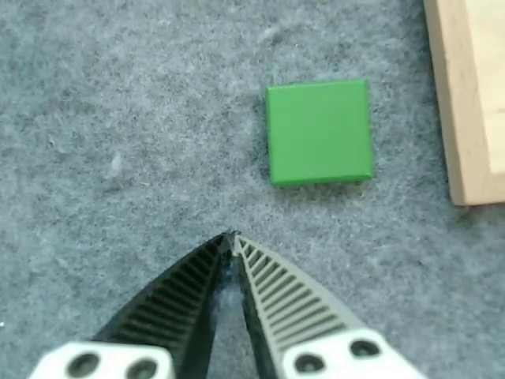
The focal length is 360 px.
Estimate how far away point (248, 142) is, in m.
0.134
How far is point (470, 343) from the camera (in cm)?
12.1
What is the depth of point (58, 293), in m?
0.139
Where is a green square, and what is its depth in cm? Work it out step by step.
Pixel: (319, 144)
Opposite edges: (268, 136), (368, 129)
Size in pixels = sqrt((368 - 268)**2 + (136 - 129)**2) = 100 px
Actual size ~ 3.4 cm
Depth = focal length * actual size / size in pixels = 360 * 3.4 / 100 = 12.2 cm
